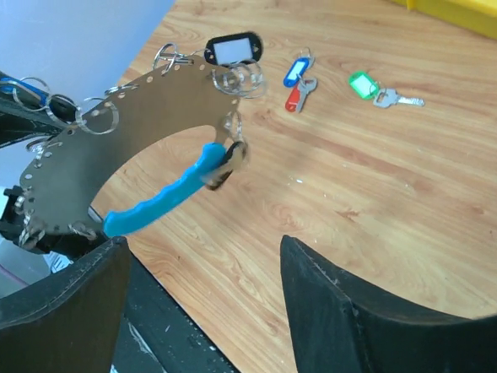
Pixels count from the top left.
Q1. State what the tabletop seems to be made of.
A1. The tabletop seems to be made of wood.

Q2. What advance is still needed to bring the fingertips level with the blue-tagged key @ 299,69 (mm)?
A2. 379 mm.

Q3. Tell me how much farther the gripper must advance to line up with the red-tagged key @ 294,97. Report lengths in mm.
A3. 337 mm.

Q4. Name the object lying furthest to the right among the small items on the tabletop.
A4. It is a key with a green tag.

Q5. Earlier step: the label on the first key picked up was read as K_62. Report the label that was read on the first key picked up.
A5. The label on the first key picked up was K_62.

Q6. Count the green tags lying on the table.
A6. There is one green tag on the table.

